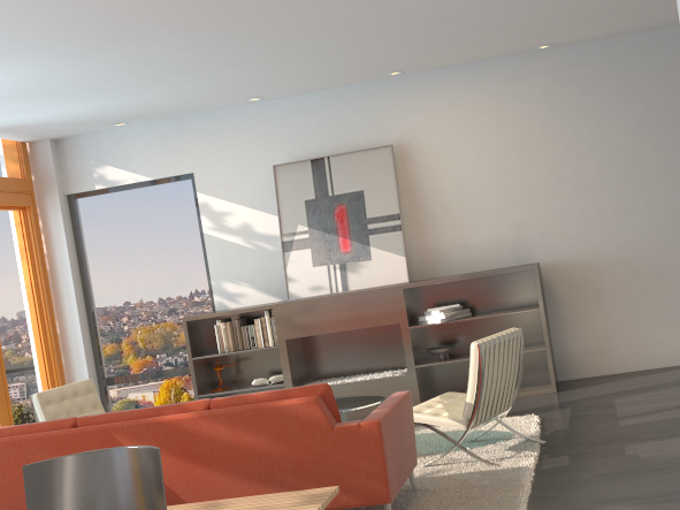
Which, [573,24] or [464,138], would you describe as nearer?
[573,24]

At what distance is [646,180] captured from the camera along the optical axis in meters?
9.43

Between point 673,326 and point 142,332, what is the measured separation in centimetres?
534

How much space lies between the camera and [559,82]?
959cm

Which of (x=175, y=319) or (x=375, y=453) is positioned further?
(x=175, y=319)

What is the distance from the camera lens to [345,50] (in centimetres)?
833

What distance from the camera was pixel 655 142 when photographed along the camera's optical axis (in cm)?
941

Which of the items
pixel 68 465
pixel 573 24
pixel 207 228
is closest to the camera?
pixel 68 465

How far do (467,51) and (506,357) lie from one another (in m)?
3.48

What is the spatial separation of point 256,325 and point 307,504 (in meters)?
4.95

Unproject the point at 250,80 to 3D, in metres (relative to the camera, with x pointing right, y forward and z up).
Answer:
(-0.78, 9.02, 1.52)

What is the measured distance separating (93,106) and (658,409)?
5.46 metres

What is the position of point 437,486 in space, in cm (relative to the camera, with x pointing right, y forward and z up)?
(59, 607, -139)

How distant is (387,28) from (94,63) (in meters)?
2.16

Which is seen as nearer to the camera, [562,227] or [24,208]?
[562,227]

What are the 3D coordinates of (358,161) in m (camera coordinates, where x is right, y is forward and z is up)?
(0.18, 9.90, 0.90)

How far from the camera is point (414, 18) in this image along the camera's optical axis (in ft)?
24.8

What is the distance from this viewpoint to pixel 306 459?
5259mm

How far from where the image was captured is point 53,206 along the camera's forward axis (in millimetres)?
10654

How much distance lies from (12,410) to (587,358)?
5.40 m

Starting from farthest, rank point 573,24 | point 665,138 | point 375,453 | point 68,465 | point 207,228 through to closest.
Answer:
point 207,228, point 665,138, point 573,24, point 375,453, point 68,465

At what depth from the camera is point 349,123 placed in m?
10.1

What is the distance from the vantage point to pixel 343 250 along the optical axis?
9.80m
